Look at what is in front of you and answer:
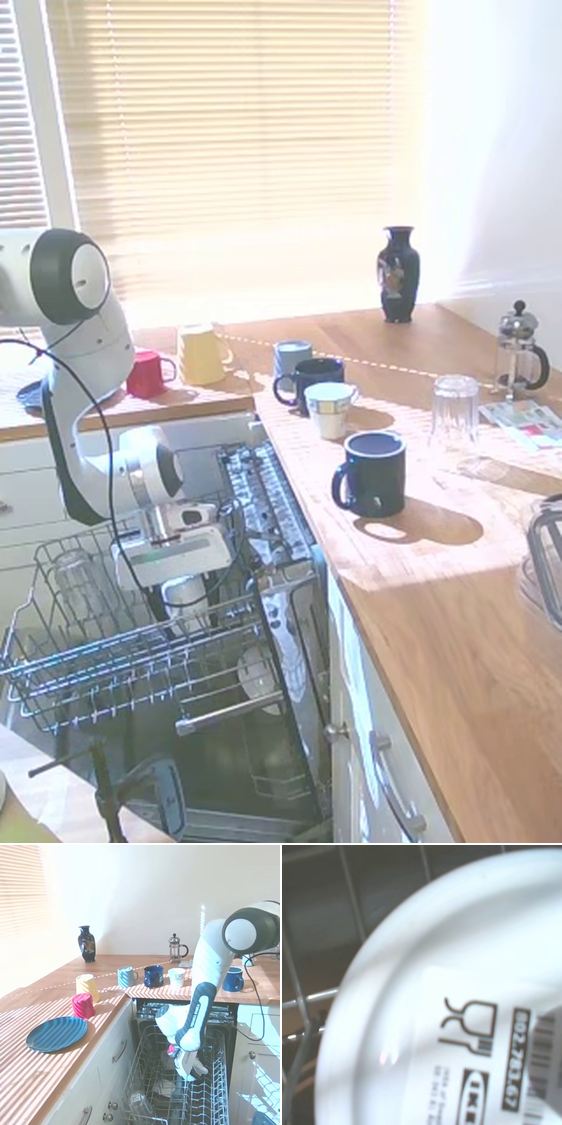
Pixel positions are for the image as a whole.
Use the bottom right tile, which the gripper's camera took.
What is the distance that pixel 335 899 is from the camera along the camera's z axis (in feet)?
0.515

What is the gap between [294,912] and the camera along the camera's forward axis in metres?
0.156

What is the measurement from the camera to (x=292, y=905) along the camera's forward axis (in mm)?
155

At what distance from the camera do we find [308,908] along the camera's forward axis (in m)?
0.156

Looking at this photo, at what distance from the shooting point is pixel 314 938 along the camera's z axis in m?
0.159

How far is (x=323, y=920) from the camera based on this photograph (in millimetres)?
158
